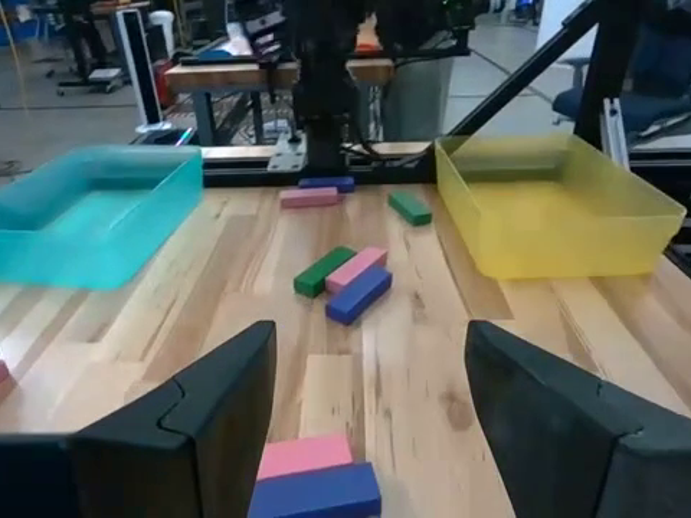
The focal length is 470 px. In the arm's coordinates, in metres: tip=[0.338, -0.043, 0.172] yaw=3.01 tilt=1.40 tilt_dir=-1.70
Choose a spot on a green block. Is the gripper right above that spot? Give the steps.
Green block: at (310, 279)
Where the gripper would land: below the picture
Error right in the picture ≈ -0.039 m
Error up in the picture ≈ 0.287 m
Picture right, in the arm's axes = (cos(yaw), sin(yaw)) = (cos(3.01), sin(3.01)) = (-0.991, 0.131)
Picture up, in the arm's axes = (-sin(yaw), cos(yaw)) = (-0.131, -0.991)
Move = error right · picture right + error up · picture up = -0.039 · (-0.991, 0.131) + 0.287 · (-0.131, -0.991) = (0.001, -0.290) m
Goal = tip + move = (0.338, -0.043) + (0.001, -0.290) = (0.339, -0.333) m
Length of the move = √(0.001² + (-0.290)²) = 0.290 m
Lined up (within 0.02 m)? 0.290 ≥ 0.02, so no
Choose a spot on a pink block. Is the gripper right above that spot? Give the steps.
Pink block: at (370, 256)
Where the gripper would land: below the picture
Error right in the picture ≈ 0.019 m
Error up in the picture ≈ 0.321 m
Picture right, in the arm's axes = (cos(yaw), sin(yaw)) = (cos(3.01), sin(3.01)) = (-0.991, 0.131)
Picture up, in the arm's axes = (-sin(yaw), cos(yaw)) = (-0.131, -0.991)
Move = error right · picture right + error up · picture up = 0.019 · (-0.991, 0.131) + 0.321 · (-0.131, -0.991) = (-0.061, -0.316) m
Goal = tip + move = (0.338, -0.043) + (-0.061, -0.316) = (0.277, -0.359) m
Length of the move = √((-0.061)² + (-0.316)²) = 0.322 m
Lined up (within 0.02 m)? 0.322 ≥ 0.02, so no
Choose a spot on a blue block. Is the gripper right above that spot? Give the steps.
Blue block: at (370, 285)
Where the gripper would land: below the picture
Error right in the picture ≈ 0.016 m
Error up in the picture ≈ 0.274 m
Picture right, in the arm's axes = (cos(yaw), sin(yaw)) = (cos(3.01), sin(3.01)) = (-0.991, 0.131)
Picture up, in the arm's axes = (-sin(yaw), cos(yaw)) = (-0.131, -0.991)
Move = error right · picture right + error up · picture up = 0.016 · (-0.991, 0.131) + 0.274 · (-0.131, -0.991) = (-0.052, -0.269) m
Goal = tip + move = (0.338, -0.043) + (-0.052, -0.269) = (0.286, -0.312) m
Length of the move = √((-0.052)² + (-0.269)²) = 0.274 m
Lined up (within 0.02 m)? 0.274 ≥ 0.02, so no
